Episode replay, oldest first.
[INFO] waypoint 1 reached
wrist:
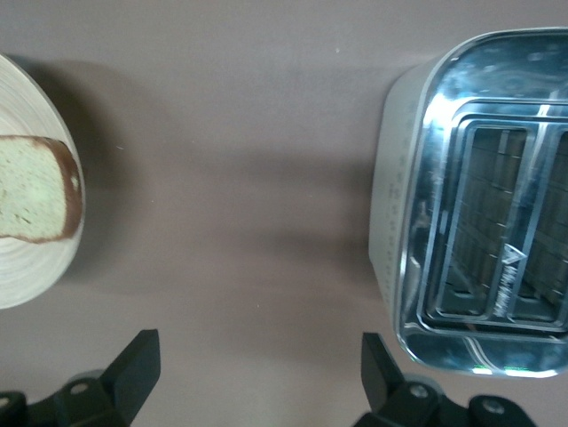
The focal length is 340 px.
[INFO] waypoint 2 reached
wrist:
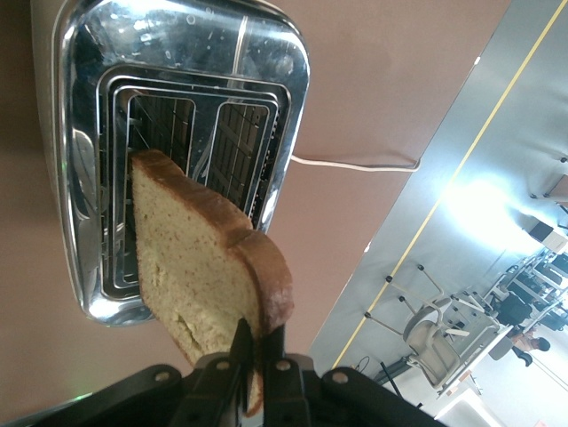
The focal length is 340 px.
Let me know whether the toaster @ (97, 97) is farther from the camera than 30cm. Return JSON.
{"value": false}
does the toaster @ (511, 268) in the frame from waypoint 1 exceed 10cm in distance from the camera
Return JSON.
{"value": true}
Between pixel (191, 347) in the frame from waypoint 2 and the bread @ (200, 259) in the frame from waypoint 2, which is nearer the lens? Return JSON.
{"value": "bread @ (200, 259) in the frame from waypoint 2"}
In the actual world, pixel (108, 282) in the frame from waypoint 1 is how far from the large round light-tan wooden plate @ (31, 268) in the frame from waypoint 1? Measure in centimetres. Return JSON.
{"value_cm": 10}
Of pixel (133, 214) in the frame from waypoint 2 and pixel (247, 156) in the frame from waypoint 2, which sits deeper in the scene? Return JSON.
{"value": "pixel (247, 156) in the frame from waypoint 2"}
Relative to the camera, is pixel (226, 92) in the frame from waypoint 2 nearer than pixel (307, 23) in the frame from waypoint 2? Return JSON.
{"value": true}
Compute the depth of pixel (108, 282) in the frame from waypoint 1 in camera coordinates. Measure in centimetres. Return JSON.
{"value_cm": 49}
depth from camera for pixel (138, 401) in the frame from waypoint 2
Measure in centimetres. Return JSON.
{"value_cm": 10}
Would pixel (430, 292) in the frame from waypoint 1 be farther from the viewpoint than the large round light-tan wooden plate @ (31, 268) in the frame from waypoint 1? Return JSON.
{"value": false}
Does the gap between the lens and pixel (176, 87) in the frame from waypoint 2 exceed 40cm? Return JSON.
{"value": false}
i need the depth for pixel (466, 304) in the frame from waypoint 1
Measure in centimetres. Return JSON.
{"value_cm": 26}
